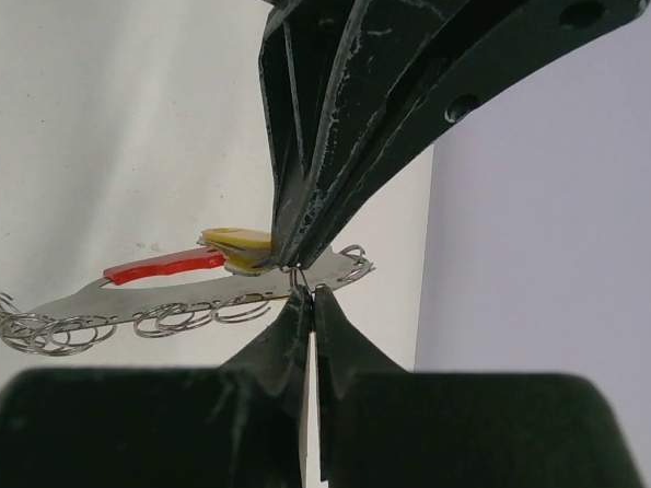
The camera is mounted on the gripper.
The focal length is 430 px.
camera distance: the surface at <59, 53> less than the surface at <288, 334>?
A: Yes B: No
=> B
What's the depth of the surface at <363, 315> in this frame?
A: 31.7cm B: 9.5cm C: 17.4cm D: 57.8cm
=> D
The surface at <28, 195>: more than 13cm from the lens or not?
A: No B: Yes
=> B
What distance separates the surface at <630, 361> from the camera?
A: 156.6cm B: 261.7cm C: 93.7cm D: 56.0cm
=> D
